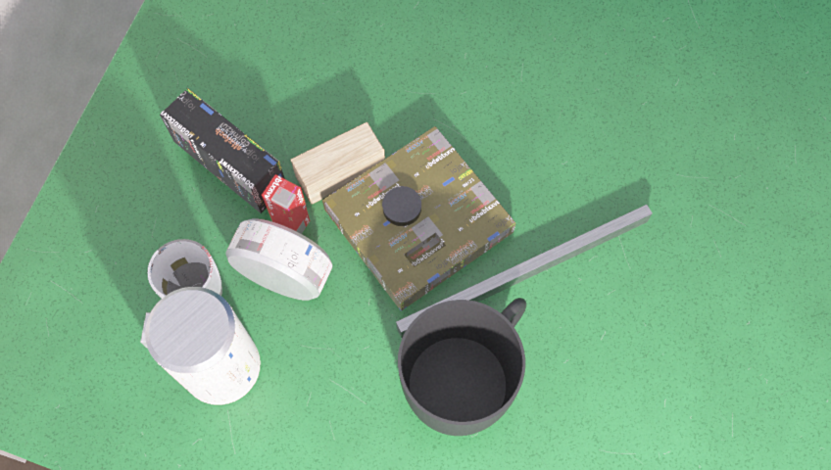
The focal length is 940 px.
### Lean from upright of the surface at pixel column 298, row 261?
54°

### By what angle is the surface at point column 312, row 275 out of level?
60°

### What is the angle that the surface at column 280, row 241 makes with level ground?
8°

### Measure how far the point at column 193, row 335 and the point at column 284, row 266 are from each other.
97 mm

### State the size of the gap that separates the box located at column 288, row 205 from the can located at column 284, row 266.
18 mm

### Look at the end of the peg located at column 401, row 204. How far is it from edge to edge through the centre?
34 mm

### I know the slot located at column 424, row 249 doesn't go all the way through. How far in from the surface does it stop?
11 mm

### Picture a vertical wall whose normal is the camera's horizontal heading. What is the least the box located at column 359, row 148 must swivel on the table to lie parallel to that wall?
29°

